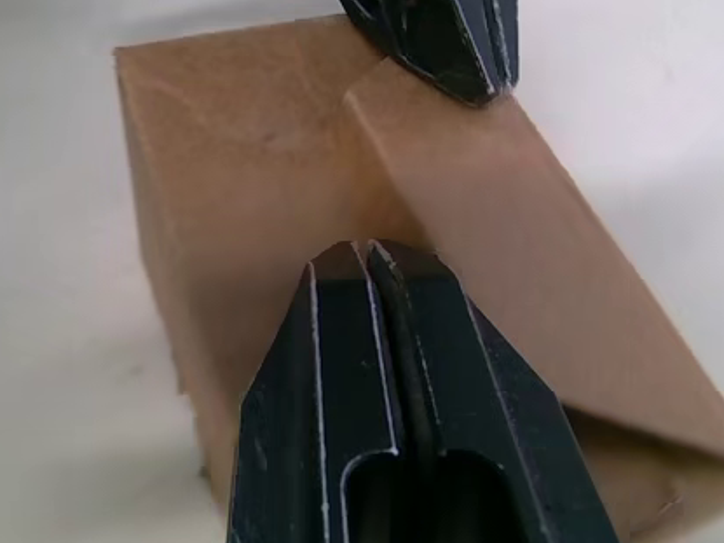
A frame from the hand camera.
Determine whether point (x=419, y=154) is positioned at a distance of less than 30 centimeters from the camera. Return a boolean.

true

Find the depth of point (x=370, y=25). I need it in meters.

0.12 meters

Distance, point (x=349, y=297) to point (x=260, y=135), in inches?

2 inches

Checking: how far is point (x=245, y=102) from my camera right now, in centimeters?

12 centimeters

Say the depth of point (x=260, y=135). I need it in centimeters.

11 centimeters

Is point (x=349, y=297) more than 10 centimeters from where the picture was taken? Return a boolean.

false

